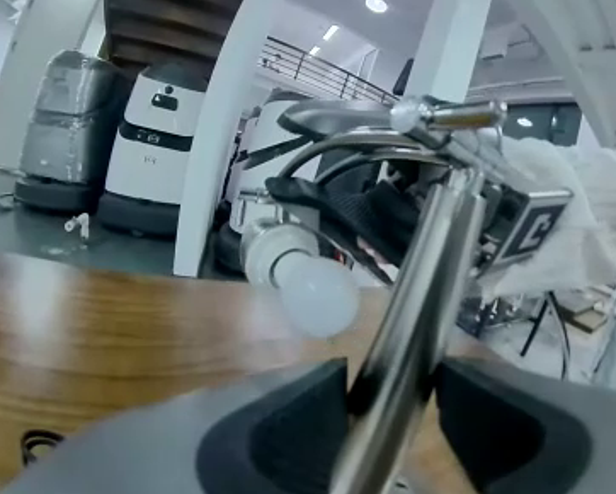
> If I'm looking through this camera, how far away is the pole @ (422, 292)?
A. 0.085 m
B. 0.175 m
A
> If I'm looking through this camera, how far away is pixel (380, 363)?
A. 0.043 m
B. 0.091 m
B
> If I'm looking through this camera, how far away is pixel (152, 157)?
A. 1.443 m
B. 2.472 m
A
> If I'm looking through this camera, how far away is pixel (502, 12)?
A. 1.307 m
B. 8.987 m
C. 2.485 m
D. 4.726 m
C
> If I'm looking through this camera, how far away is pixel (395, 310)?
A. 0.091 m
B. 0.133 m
A
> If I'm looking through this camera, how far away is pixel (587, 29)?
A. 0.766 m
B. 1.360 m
A
